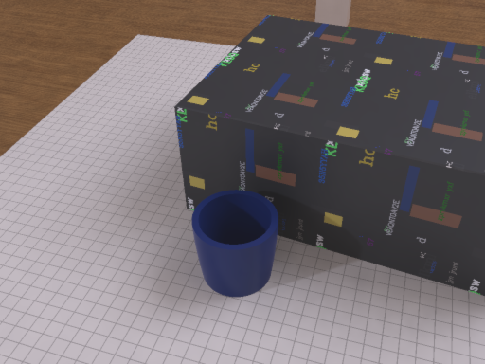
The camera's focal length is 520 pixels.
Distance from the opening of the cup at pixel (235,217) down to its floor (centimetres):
4.2
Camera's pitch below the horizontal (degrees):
39
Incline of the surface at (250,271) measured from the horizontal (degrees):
86
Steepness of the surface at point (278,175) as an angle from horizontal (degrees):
90
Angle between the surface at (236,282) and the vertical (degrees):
5
